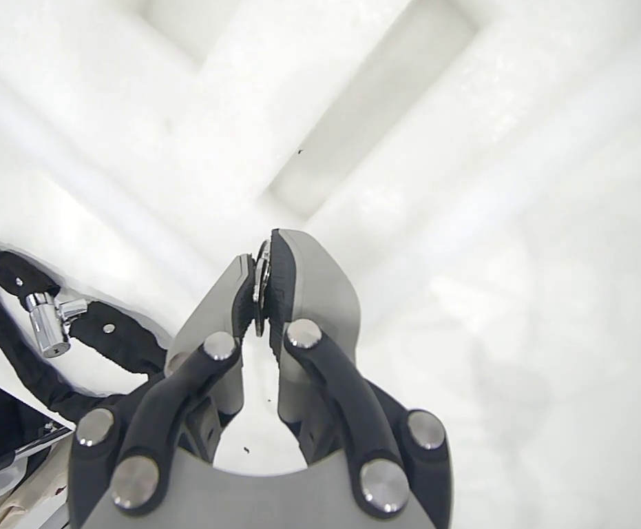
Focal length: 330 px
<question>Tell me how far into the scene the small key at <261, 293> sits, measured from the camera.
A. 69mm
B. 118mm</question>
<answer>B</answer>
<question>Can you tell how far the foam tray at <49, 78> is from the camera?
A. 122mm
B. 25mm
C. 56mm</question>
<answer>A</answer>
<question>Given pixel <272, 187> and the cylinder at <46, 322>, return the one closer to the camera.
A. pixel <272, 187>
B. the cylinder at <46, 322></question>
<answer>A</answer>
